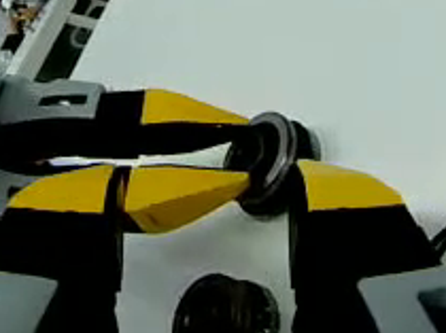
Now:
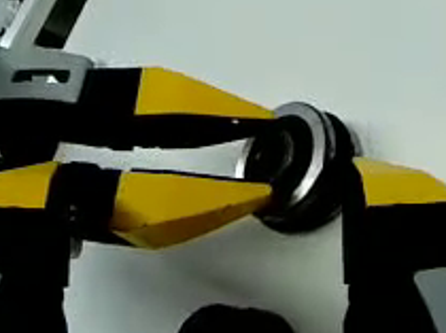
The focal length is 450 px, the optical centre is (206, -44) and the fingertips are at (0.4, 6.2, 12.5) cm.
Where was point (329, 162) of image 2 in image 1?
[290, 157]
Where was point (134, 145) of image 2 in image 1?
[140, 154]
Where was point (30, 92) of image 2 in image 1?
[56, 112]
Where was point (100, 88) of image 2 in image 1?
[111, 107]
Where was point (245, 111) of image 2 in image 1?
[227, 119]
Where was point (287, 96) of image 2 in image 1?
[261, 108]
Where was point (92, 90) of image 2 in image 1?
[105, 109]
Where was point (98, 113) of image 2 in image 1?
[111, 126]
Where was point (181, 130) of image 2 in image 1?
[177, 138]
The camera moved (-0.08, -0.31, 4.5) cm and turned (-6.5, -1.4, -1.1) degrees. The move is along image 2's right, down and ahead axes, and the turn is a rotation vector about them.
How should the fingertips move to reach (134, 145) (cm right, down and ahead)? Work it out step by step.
Same point in image 1: (140, 154)
Lens distortion: too large to triangulate
Estimated depth ≈ 15.3 cm
Right of the camera ≈ -2.6 cm
Down from the camera ≈ 6.9 cm
From the fingertips = (right, down, depth) - fingertips = (-2.6, 6.9, 15.3) - (0.4, 6.2, 12.5) = (-3.0, 0.7, 2.8) cm
Between the fingers? no
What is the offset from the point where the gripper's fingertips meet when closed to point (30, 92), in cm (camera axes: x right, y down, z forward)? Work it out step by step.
Same point in image 1: (56, 112)
Lens distortion: too large to triangulate
Estimated depth ≈ 15.4 cm
Right of the camera ≈ -6.6 cm
Down from the camera ≈ 5.1 cm
From the fingertips = (right, down, depth) - fingertips = (-6.6, 5.1, 15.4) - (0.4, 6.2, 12.5) = (-7.0, -1.1, 2.9) cm
Between the fingers? no
